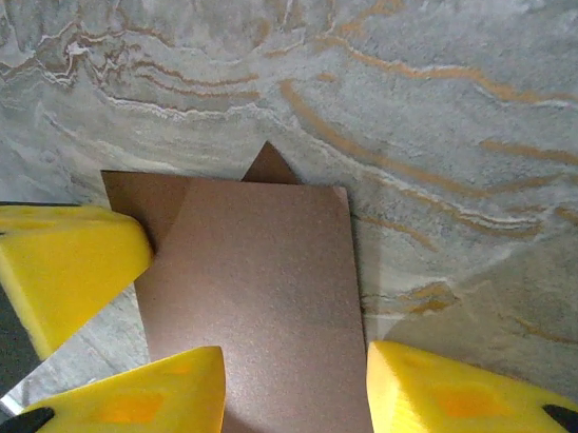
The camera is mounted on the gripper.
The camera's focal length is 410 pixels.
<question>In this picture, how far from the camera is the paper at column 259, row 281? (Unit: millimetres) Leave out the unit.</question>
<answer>107</answer>
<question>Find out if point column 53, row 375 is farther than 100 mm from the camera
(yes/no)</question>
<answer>Yes.</answer>
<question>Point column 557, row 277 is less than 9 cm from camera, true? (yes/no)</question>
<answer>Yes.</answer>
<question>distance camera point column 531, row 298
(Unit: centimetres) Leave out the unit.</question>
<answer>6.8</answer>
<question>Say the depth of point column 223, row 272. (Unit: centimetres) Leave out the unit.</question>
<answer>11.5</answer>
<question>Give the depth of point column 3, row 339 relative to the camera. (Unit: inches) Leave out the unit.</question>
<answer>4.2</answer>
